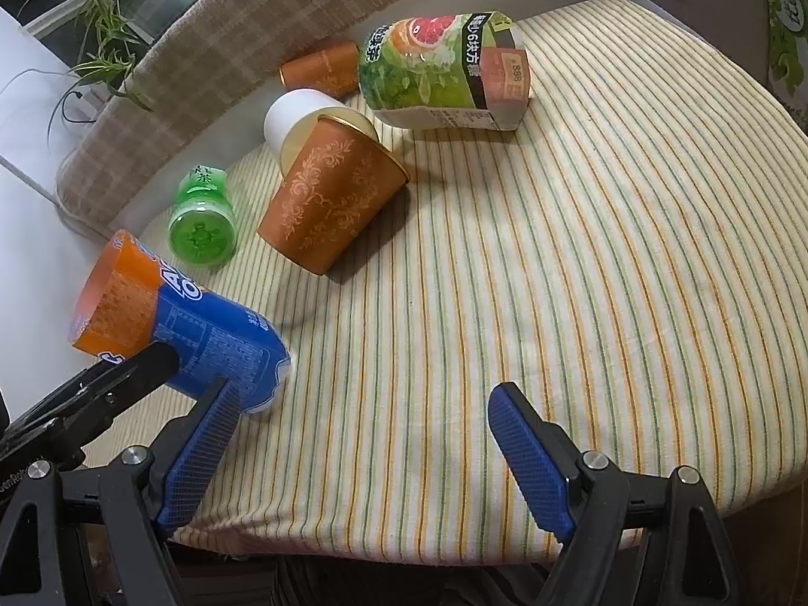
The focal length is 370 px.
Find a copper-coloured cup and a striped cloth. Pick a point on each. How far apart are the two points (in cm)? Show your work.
Copper-coloured cup: at (345, 176), depth ≈ 20.4 cm
Striped cloth: at (631, 254), depth ≈ 13.9 cm
Offset in the image plane ≈ 14.4 cm
Depth offset = 20.4 - 13.9 = 6.5 cm
Total distance = √(offset in the image plane² + depth offset²) = √(14.4² + 6.5²) = 15.8 cm
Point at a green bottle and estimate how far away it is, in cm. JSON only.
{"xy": [202, 233], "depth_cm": 30.8}
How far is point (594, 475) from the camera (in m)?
0.061
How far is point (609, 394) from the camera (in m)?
0.121
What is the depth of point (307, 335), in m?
0.231
